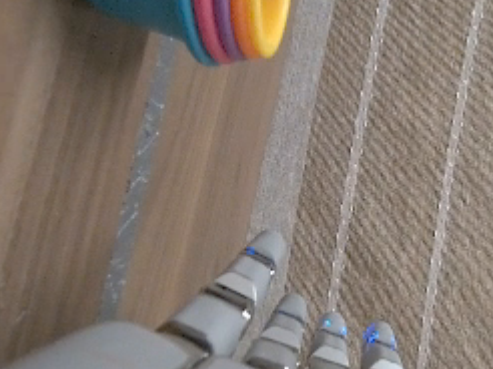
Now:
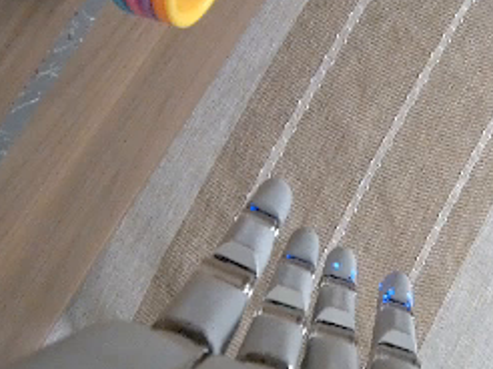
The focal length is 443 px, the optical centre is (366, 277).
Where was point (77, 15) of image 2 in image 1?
[147, 106]
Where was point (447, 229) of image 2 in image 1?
out of view
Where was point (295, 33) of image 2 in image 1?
[330, 53]
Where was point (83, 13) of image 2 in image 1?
[152, 101]
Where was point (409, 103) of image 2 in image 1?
[468, 71]
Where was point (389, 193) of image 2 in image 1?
[480, 173]
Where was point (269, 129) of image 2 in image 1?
[337, 160]
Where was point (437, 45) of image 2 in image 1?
out of view
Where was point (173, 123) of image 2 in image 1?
[248, 192]
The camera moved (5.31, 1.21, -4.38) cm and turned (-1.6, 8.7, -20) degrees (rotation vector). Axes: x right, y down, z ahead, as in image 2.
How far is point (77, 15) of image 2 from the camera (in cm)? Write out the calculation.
In image 1: (147, 106)
Lens distortion: small, but non-square pixels can throw off triangulation
Depth by eye ≈ 23.4 cm
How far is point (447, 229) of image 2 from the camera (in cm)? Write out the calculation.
In image 1: out of view, so can't triangulate
Depth by eye ≈ 56.0 cm
